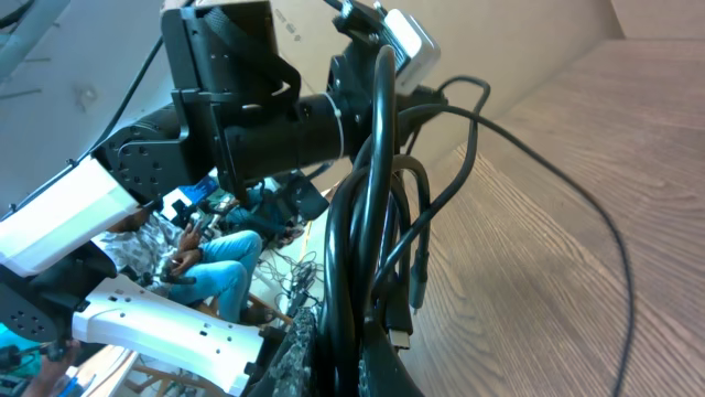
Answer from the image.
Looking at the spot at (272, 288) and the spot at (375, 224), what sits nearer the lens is the spot at (375, 224).
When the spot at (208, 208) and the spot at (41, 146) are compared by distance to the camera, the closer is the spot at (208, 208).
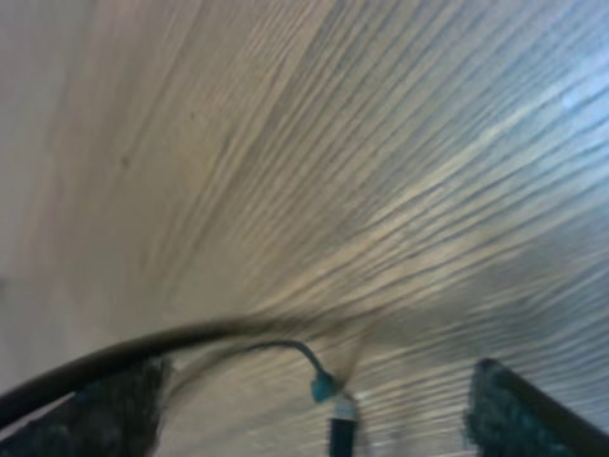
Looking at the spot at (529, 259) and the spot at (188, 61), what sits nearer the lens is the spot at (529, 259).
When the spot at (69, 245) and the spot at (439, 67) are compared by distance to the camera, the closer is the spot at (439, 67).
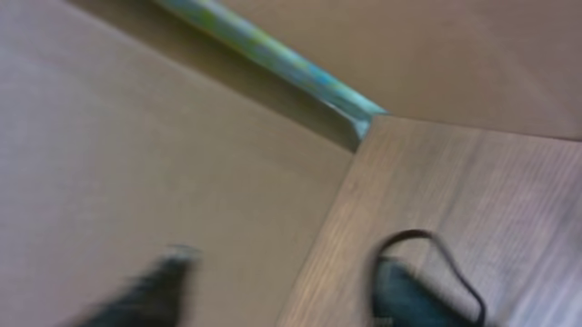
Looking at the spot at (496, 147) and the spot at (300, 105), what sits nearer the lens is the spot at (496, 147).
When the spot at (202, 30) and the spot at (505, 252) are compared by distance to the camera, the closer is the spot at (505, 252).
